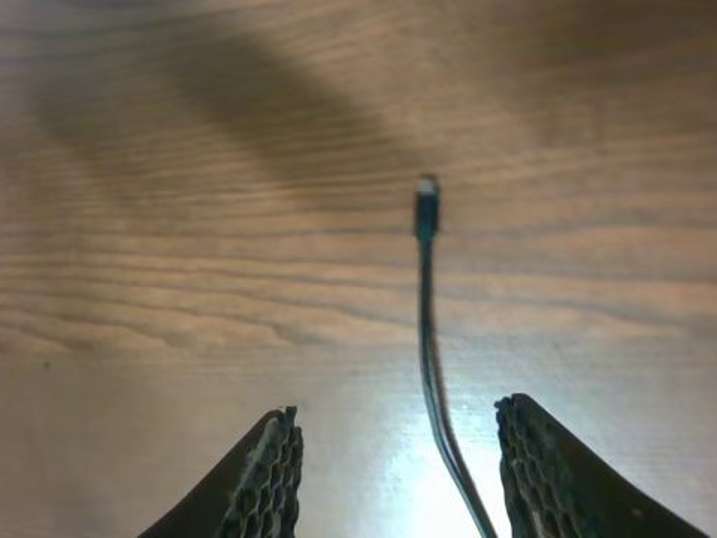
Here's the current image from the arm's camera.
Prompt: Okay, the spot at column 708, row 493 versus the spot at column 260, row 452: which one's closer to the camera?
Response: the spot at column 260, row 452

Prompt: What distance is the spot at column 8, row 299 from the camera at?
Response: 14.3 inches

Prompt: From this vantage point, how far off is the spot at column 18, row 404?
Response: 14.5 inches

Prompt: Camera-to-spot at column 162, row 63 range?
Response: 11.8 inches

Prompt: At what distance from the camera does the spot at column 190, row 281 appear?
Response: 12.0 inches

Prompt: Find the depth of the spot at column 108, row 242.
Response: 12.8 inches

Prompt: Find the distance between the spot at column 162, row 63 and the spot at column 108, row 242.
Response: 4.7 inches

